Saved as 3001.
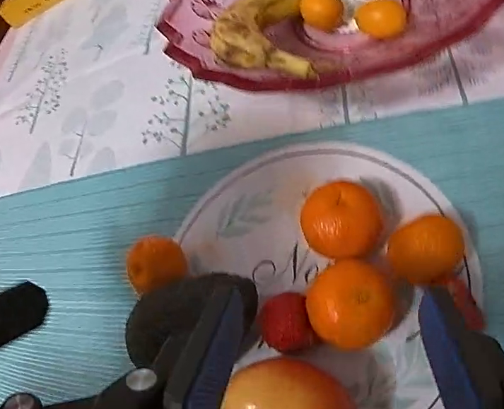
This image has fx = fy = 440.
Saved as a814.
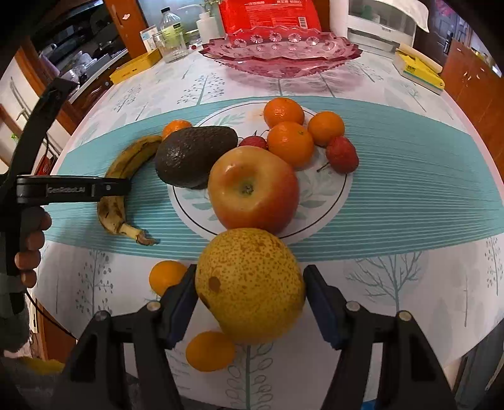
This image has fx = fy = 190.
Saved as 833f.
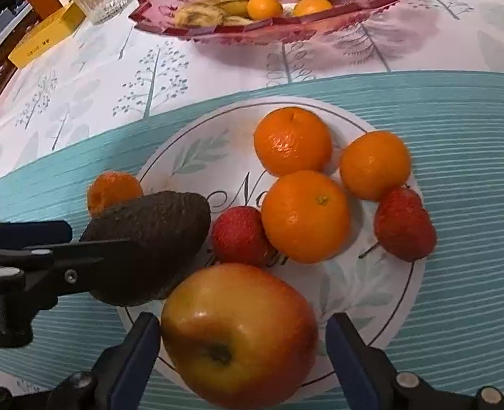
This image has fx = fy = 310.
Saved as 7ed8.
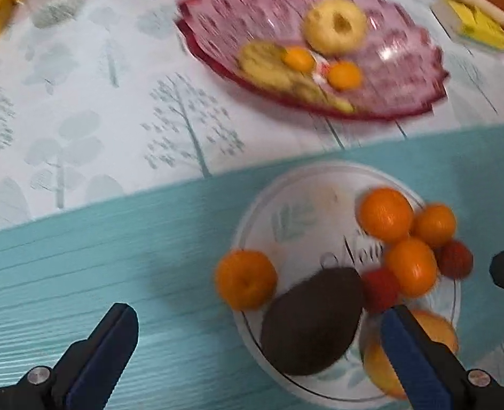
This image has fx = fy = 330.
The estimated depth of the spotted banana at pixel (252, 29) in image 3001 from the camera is 10.3 inches.
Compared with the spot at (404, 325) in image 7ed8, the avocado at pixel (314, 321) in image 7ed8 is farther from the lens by 3.3 inches.
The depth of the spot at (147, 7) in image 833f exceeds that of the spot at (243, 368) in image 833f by 5.8 inches.
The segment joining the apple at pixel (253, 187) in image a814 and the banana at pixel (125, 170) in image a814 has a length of 6.8 inches.
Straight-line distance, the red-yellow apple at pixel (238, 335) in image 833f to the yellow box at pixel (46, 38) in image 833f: 27.0 inches.
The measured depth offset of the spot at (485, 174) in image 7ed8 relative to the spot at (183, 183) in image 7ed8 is 1.8 inches.
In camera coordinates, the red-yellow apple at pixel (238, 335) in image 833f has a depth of 4.1 inches.
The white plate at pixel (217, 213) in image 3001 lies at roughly 11.7 inches from the camera.
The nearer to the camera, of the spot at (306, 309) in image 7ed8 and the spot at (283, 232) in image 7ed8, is the spot at (306, 309) in image 7ed8.
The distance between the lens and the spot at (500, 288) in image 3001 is 7.9 inches.
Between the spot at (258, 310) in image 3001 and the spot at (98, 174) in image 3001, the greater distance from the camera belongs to the spot at (98, 174) in image 3001.
